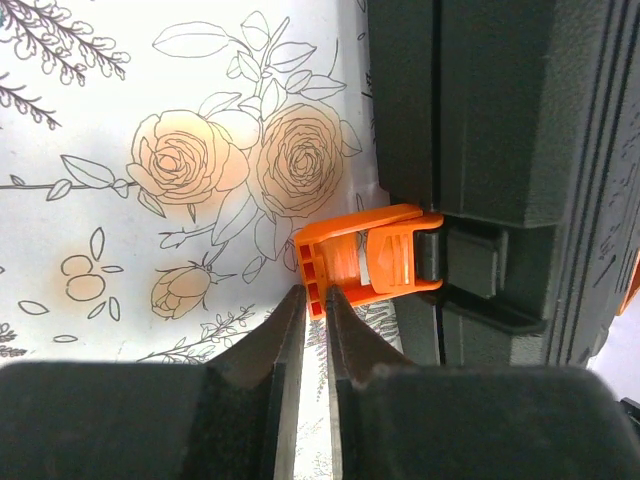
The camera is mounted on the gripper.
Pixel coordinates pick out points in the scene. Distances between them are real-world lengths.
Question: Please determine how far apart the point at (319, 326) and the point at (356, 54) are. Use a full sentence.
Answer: The point at (319, 326) and the point at (356, 54) are 0.105 m apart.

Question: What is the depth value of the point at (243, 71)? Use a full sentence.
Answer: The estimated depth of the point at (243, 71) from the camera is 0.108 m.

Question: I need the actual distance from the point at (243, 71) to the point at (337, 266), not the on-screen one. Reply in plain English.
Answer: Straight-line distance, the point at (243, 71) to the point at (337, 266): 0.075 m.

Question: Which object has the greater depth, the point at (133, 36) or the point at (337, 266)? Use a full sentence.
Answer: As for the point at (133, 36) and the point at (337, 266), the farther away is the point at (337, 266).

